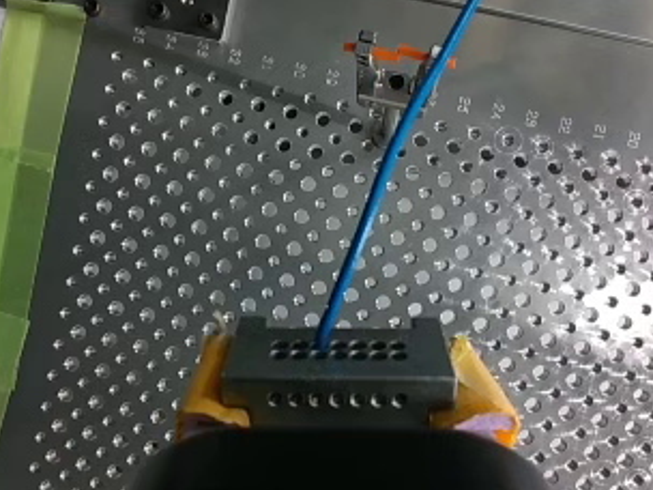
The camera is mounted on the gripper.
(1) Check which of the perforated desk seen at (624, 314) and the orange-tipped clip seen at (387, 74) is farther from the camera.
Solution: the perforated desk
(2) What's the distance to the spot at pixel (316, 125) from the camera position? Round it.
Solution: 0.39 m
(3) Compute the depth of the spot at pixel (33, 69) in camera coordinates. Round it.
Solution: 0.40 m
